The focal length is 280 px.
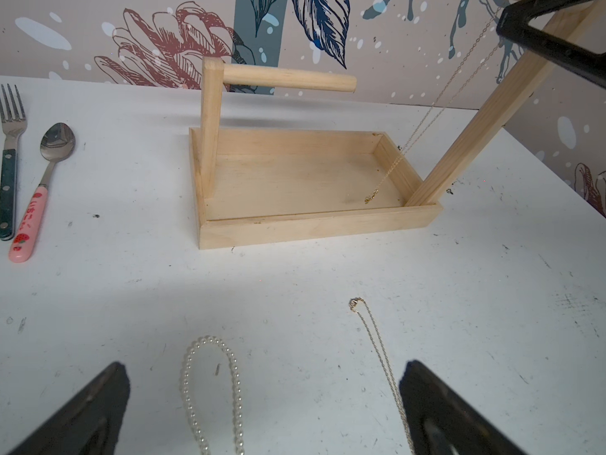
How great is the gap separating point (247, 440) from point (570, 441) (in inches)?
11.28

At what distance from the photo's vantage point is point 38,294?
0.690ft

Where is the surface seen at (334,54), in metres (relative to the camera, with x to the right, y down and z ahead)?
(0.056, -0.308, 0.534)

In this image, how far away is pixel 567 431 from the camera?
0.30 metres

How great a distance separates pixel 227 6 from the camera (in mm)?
415

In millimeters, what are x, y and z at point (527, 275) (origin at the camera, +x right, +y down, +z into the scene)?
(284, 57, 412)

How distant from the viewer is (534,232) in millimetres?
476

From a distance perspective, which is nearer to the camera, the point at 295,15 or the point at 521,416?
the point at 521,416

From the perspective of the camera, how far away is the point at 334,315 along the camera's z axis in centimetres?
29.0

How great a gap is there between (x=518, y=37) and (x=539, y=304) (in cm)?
30.6

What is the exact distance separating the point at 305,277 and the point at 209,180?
0.14 meters

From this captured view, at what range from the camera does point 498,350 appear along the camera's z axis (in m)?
0.33

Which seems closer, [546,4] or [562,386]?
[546,4]

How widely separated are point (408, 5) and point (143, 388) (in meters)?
0.65

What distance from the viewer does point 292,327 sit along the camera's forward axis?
0.881ft

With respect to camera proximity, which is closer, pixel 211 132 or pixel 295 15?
pixel 211 132

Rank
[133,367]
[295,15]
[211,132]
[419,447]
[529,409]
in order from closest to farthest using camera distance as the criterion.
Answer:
[419,447], [133,367], [211,132], [529,409], [295,15]

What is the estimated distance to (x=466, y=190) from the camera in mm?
496

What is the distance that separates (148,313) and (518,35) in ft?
1.10

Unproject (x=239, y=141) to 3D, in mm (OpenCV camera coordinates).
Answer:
(-87, -108, 365)

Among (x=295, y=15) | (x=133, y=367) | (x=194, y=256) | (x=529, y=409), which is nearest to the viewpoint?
(x=133, y=367)

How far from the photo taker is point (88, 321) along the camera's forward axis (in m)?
0.21

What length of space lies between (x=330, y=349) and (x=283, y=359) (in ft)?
0.15
